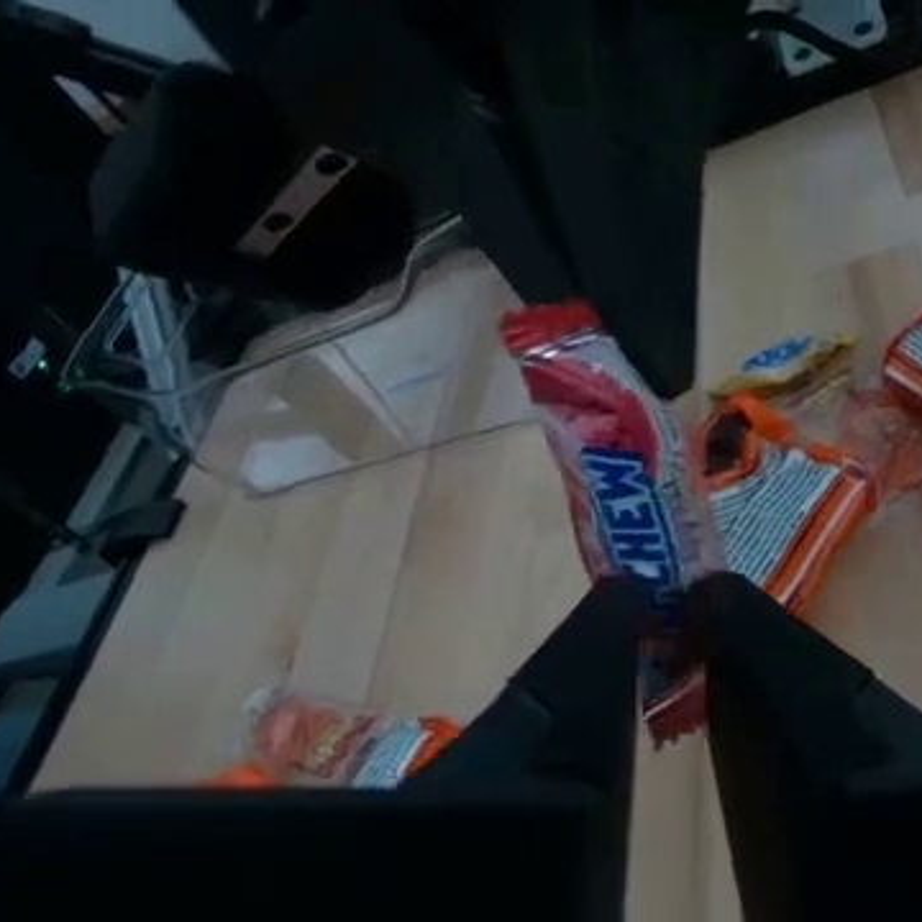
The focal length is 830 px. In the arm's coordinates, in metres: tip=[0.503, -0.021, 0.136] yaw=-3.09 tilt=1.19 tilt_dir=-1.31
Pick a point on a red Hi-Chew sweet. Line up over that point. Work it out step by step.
Red Hi-Chew sweet: pixel (644, 526)
Spot straight below the gripper: (886, 910)
Error right in the picture: about 0.002 m
Error up in the picture: about 0.008 m
Picture right, in the arm's axes = (cos(yaw), sin(yaw)) = (cos(-3.09), sin(-3.09)) = (-0.999, -0.052)
Picture up, in the arm's axes = (-sin(yaw), cos(yaw)) = (0.052, -0.999)
Move = error right * picture right + error up * picture up = 0.002 * (-0.999, -0.052) + 0.008 * (0.052, -0.999) = (-0.002, -0.008) m
New position = tip + move = (0.503, -0.021) + (-0.002, -0.008) = (0.501, -0.029) m
Length of the move = sqrt((-0.002)^2 + (-0.008)^2) = 0.008 m
Lined up before moving (within 0.02 m)? 0.008 < 0.02, so yes
